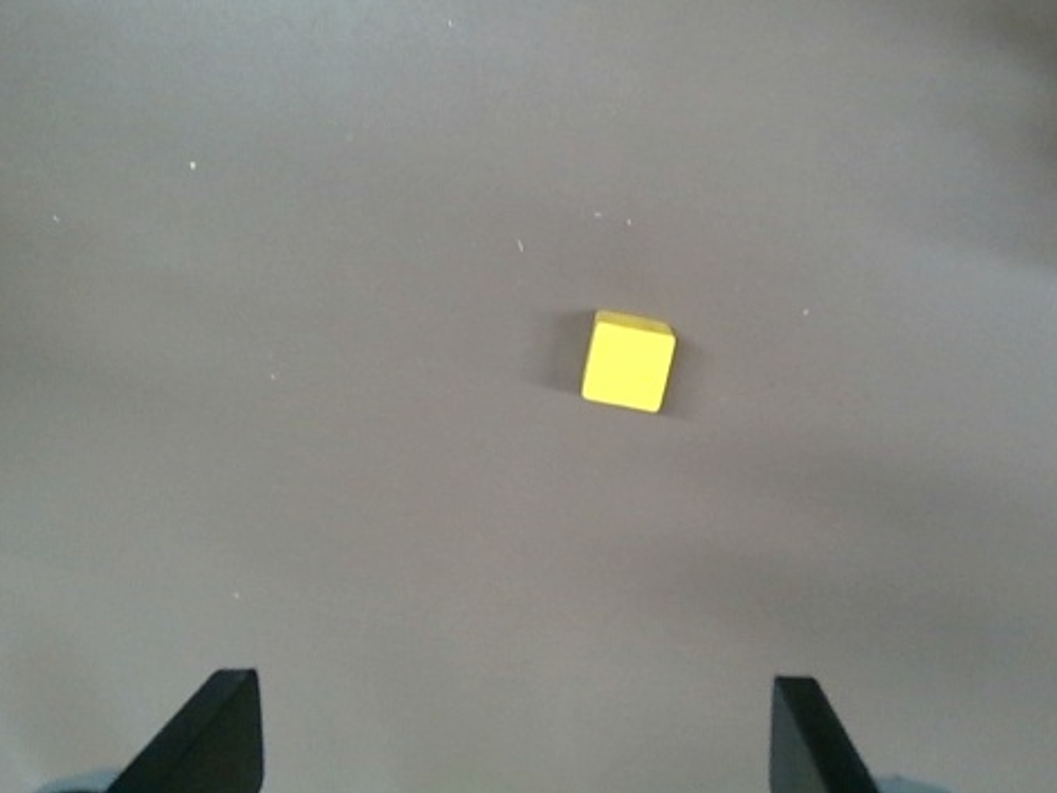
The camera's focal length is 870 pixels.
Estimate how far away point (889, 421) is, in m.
0.593
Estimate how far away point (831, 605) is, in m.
0.627
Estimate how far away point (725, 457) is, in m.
0.604
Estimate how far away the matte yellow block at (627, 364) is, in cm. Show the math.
Real size ≈ 5.5 cm
Opposite edges: (620, 404), (637, 318)
Size in pixels = sqrt((637 - 620)^2 + (404 - 318)^2) = 88 px
Distance = focal length * real size / size in pixels = 870 * 5.5 / 88 = 54.4 cm
